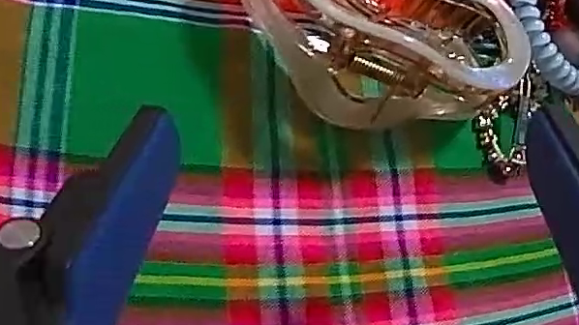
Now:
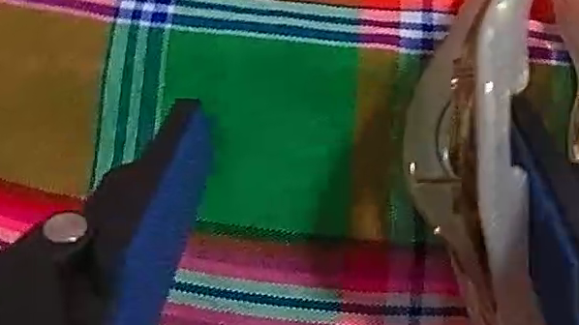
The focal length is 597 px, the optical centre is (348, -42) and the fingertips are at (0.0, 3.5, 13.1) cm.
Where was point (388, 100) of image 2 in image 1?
[245, 69]
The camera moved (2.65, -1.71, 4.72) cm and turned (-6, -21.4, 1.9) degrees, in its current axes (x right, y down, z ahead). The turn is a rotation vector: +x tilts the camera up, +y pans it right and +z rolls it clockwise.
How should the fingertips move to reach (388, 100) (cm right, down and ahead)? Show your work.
Same point in image 1: (245, 69)
Lens distortion: small
With the camera's turn undone = (245, 69) rotated by (6, 21.4, -1.9) degrees = (473, 5)
Parallax in y = 5 − 100 = -95 px
Pixels from centre = 5 − (-42) = 47 px
Depth = (focal length × move down − pixels from centre × move ahead) / parallax = (597 × (-1.71) − 47 × 4.72) / (-95) = (-1020.87 − 221.84) / (-95) = -1242.71 / (-95) = 13.1 cm
Right of the camera = (x − centre x) × depth / focal length = (388 − 348) × 13.1 / 597 = 0.9 cm
Down from the camera = (y − centre y) × depth / focal length = (100 − (-42)) × 13.1 / 597 = 3.1 cm
Offset = (right, down, depth) − fingertips = (0.9, 3.1, 13.1) − (0.0, 3.5, 13.1) = (0.9, -0.4, 0.0) cm
Between the fingers? yes
